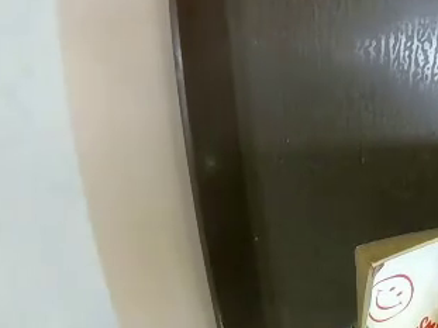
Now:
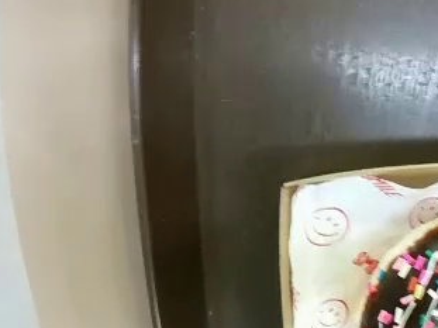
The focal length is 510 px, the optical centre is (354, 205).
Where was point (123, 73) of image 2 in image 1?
[166, 30]
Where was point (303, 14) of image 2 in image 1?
out of view
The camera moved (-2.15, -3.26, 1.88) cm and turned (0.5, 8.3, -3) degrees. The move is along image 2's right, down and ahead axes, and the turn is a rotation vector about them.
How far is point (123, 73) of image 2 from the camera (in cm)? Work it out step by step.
In image 1: (166, 30)
Lens distortion: too large to triangulate
Estimated depth ≈ 18.6 cm
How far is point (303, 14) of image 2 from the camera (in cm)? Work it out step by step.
In image 1: out of view, so can't triangulate
Estimated depth ≈ 18.5 cm
